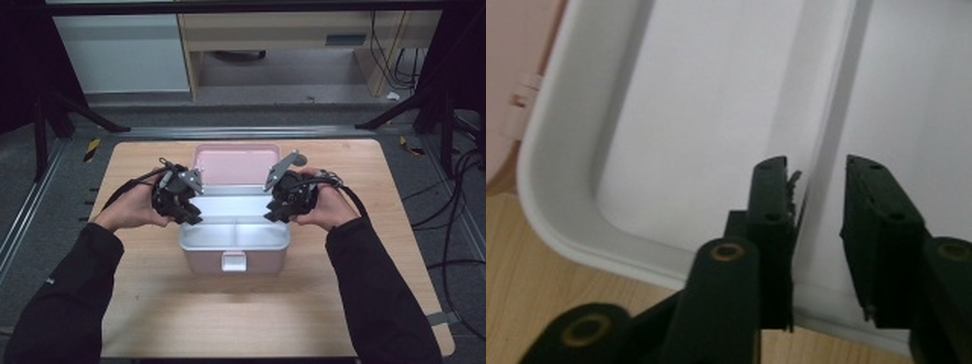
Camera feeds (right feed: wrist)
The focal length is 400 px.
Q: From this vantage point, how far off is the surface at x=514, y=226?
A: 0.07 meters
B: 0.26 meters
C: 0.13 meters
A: B
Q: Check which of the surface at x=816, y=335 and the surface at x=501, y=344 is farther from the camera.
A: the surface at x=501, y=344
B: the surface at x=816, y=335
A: A
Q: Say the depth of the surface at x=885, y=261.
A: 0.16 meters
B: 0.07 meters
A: B
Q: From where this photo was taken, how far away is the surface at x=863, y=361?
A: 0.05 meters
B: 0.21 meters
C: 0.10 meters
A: B
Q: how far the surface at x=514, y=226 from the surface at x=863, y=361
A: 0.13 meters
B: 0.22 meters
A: B
